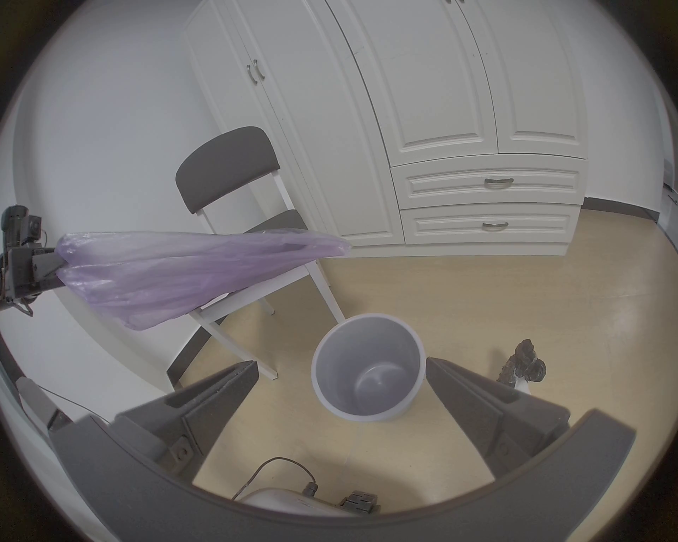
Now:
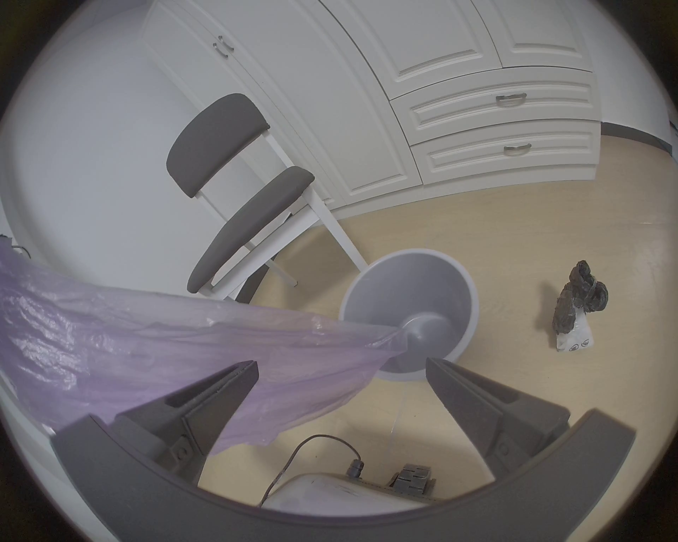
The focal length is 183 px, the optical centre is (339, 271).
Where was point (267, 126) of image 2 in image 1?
[277, 166]
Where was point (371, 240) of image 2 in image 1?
[350, 286]
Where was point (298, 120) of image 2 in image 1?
[306, 163]
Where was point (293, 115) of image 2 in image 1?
[302, 157]
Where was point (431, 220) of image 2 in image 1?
[406, 277]
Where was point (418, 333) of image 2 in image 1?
[378, 380]
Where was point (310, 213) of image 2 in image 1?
[302, 269]
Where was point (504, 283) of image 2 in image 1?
[459, 345]
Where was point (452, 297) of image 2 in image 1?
[409, 356]
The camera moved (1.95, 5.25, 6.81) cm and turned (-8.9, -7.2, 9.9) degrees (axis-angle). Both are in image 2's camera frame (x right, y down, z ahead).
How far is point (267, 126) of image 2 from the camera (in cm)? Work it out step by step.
In image 1: (277, 166)
Lens distortion: too large to triangulate
Depth by eye ≈ 48.7 cm
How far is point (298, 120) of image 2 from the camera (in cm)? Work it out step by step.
In image 1: (306, 163)
Lens distortion: too large to triangulate
Depth by eye ≈ 61.5 cm
